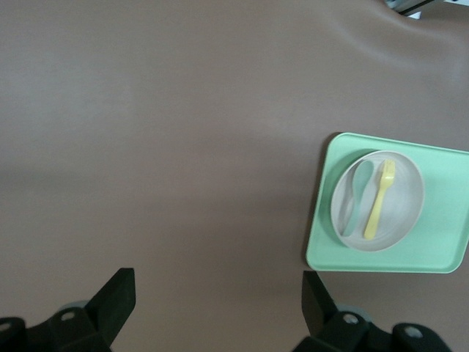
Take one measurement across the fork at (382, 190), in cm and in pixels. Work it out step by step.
True size: about 15.6 cm
Opposite edges: (369, 239), (391, 160)
Size in the image = sqrt((391 - 369)^2 + (239 - 160)^2) = 82 px
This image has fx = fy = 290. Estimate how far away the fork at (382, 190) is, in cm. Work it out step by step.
Depth = focal length * true size / size in the image = 290 * 15.6 / 82 = 55.2 cm
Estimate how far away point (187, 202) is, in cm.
47.6
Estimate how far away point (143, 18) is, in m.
0.41
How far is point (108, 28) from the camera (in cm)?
40.3
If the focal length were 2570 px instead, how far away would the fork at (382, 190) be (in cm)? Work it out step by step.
Depth = focal length * true size / size in the image = 2570 * 15.6 / 82 = 488.9 cm
